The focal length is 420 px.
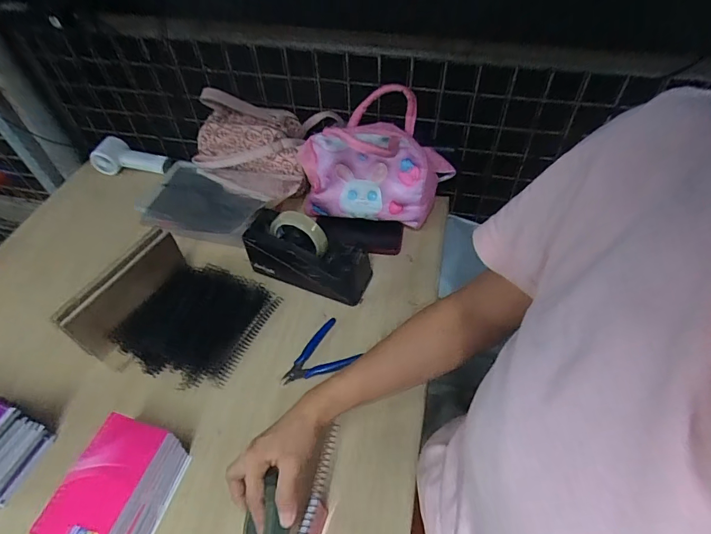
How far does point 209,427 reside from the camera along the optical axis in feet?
1.889

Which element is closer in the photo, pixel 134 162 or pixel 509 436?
pixel 509 436

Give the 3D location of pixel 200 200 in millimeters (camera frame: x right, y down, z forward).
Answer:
(-296, -127, 796)

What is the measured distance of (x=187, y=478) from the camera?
0.548 metres

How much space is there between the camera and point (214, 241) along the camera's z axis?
801 millimetres

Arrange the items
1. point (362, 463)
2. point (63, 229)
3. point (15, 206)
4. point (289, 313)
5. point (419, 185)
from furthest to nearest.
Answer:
point (15, 206) → point (63, 229) → point (419, 185) → point (289, 313) → point (362, 463)

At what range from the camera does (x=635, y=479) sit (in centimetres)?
17.9

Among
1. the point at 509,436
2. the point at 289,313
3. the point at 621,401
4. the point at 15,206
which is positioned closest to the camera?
the point at 621,401

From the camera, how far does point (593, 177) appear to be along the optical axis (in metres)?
0.229

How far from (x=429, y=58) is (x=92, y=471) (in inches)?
31.52

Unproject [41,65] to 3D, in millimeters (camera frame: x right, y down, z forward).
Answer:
(-649, -416, 860)

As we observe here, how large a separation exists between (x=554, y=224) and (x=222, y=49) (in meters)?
0.710

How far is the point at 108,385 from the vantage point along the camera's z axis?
61.3 centimetres

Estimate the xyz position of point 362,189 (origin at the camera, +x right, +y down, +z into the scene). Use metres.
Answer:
(0.012, -0.147, 0.784)

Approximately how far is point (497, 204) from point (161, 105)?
0.775 m

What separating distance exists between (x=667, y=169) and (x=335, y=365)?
0.498 metres

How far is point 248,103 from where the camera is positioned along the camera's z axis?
0.790 meters

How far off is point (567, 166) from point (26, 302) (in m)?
0.964

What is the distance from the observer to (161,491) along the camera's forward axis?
1.614ft

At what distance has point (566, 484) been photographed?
19.4cm

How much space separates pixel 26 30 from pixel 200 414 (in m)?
0.806

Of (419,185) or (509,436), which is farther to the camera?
(419,185)

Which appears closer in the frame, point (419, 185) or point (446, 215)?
point (419, 185)
